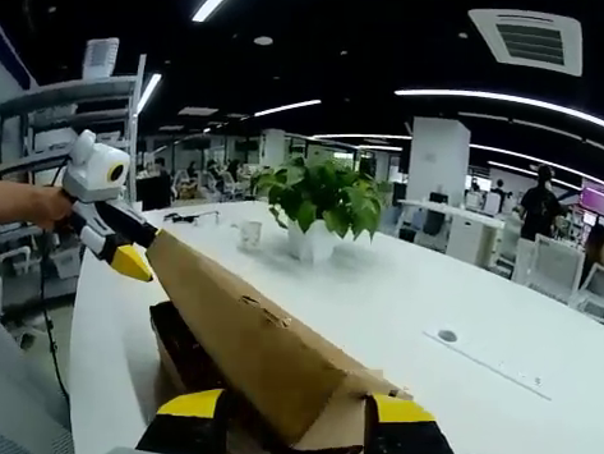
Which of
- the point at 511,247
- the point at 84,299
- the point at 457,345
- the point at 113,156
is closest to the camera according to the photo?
the point at 113,156

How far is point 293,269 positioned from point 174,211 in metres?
1.037

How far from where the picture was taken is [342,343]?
0.405 metres

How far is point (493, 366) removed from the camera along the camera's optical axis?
33.4cm

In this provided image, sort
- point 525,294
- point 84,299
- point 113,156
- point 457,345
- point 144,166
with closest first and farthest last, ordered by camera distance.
point 113,156 → point 457,345 → point 84,299 → point 525,294 → point 144,166

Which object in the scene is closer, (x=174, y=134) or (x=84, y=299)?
(x=84, y=299)

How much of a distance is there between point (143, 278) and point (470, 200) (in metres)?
5.737

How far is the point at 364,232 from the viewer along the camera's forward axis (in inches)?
48.16

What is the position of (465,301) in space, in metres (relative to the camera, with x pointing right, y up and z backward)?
(0.422, -0.173, -0.583)

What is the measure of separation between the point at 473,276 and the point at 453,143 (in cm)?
509.5

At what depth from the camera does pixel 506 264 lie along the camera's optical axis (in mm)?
2300

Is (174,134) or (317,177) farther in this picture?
(174,134)

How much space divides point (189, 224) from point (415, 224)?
4317 mm

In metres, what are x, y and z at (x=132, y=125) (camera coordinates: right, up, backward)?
(-1.314, 0.857, -1.735)

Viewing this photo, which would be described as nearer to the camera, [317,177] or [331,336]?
[331,336]

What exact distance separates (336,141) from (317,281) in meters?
6.011

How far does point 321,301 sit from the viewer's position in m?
0.545

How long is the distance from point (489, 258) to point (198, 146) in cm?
643.5

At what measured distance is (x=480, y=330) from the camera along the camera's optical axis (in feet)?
1.474

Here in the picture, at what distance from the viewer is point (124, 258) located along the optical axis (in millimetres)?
226

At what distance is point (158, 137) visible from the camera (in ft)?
19.221

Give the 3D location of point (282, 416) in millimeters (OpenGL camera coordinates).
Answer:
(-7, -75, -88)

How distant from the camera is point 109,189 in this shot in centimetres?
26.6
